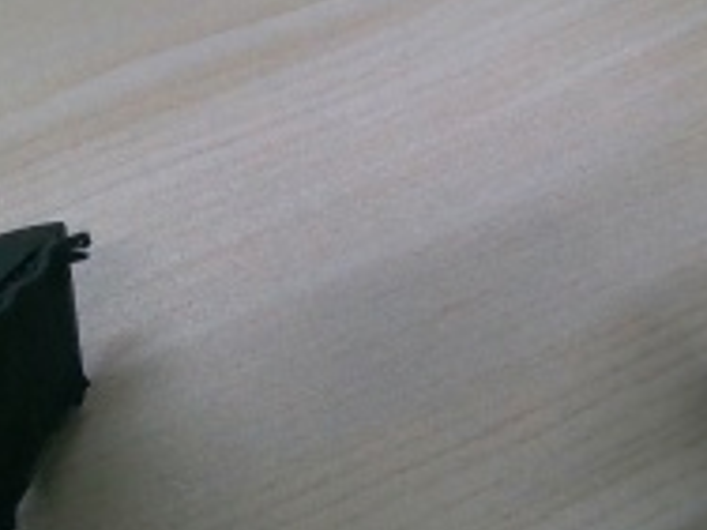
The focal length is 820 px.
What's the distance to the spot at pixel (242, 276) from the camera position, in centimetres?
10.9
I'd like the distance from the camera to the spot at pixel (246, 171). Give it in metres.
0.116
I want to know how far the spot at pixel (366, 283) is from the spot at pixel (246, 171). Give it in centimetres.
2.4
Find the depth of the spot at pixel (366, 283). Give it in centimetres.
10.9
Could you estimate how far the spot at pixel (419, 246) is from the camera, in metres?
0.111
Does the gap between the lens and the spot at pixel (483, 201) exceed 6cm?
Yes.
